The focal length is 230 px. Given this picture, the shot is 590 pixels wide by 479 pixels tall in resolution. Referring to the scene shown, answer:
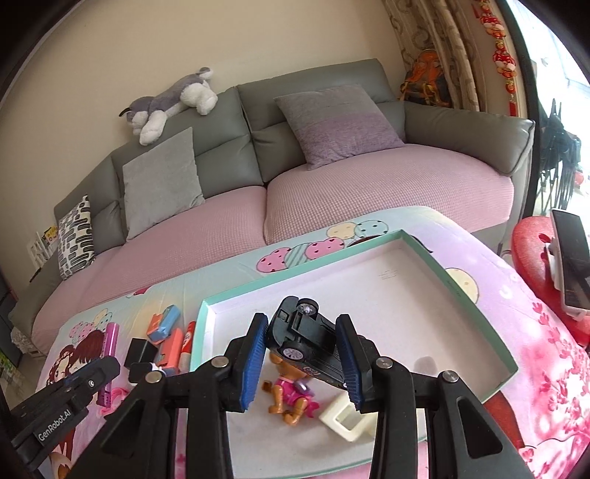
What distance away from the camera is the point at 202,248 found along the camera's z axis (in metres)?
0.513

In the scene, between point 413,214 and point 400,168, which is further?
point 400,168

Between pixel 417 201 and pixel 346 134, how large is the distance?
436 millimetres

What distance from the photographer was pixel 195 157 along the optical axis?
887mm

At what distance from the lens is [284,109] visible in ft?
2.572

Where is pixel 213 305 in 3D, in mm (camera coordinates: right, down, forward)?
(-118, 62, 293)

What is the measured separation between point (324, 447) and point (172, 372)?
205 mm

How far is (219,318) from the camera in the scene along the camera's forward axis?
0.965 ft

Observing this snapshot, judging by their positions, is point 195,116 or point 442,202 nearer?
point 442,202

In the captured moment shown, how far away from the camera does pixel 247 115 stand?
90.1 cm

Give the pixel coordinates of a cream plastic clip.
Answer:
(342, 420)

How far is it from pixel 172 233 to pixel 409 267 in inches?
26.12

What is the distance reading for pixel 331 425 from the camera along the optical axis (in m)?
0.134

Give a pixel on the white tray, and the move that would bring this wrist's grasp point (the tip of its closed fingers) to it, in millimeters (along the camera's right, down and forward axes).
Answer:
[368, 301], offset (79, 10, 120)

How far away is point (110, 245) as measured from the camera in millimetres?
912

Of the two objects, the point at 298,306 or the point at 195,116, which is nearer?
the point at 298,306

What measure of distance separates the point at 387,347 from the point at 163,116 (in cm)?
126.7

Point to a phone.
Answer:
[569,265]

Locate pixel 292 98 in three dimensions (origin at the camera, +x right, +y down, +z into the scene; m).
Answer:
(-0.027, -0.663, 0.760)

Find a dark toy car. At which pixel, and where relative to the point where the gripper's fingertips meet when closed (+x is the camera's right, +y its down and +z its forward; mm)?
[305, 342], offset (2, 5, -19)

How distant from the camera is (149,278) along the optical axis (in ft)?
1.585
